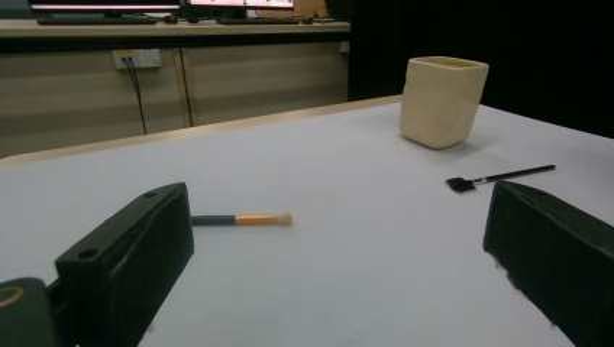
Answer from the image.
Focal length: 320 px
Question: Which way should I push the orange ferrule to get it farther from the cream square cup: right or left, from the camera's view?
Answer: left

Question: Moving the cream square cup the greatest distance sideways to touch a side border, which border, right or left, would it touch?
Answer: left

